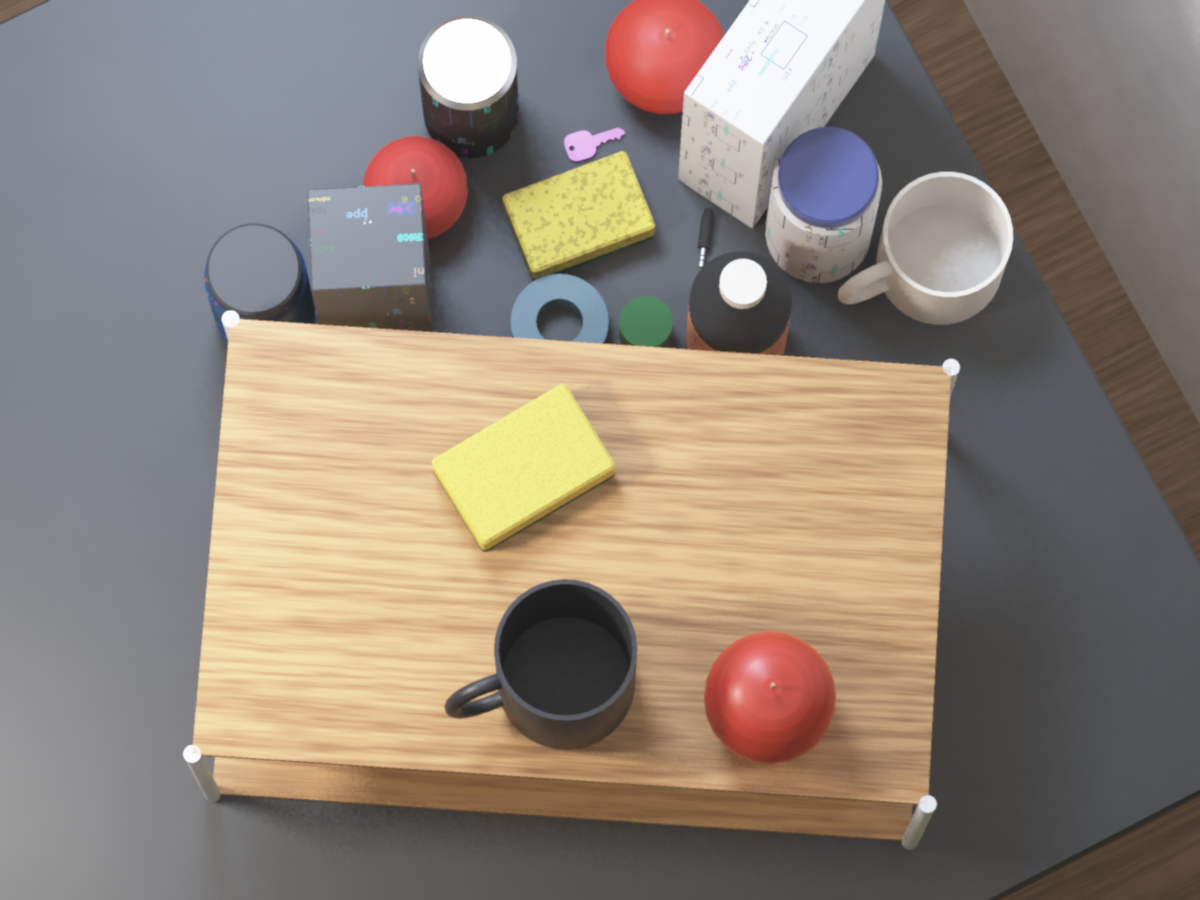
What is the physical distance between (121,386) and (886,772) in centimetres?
60.9

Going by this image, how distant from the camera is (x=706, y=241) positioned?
3.240m

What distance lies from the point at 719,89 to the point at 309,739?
19.51 inches

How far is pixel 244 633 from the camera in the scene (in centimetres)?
301.4

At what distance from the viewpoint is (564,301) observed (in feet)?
10.583

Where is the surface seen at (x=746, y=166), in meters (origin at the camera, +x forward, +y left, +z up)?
(3.122, -0.097, 0.187)

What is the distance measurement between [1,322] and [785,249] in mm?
538

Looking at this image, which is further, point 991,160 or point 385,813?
point 991,160

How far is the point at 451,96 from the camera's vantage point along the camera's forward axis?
10.313 ft

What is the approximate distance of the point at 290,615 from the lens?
3.017 metres

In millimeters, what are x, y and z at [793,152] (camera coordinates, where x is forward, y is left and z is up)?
(3108, -127, 196)

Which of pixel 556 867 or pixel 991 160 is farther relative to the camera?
pixel 991 160

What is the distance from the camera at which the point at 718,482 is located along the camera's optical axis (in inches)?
119.57

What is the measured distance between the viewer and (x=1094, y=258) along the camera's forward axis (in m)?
3.908

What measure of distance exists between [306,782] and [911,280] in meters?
0.526

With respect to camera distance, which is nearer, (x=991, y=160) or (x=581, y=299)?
(x=581, y=299)

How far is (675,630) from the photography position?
3.016 m
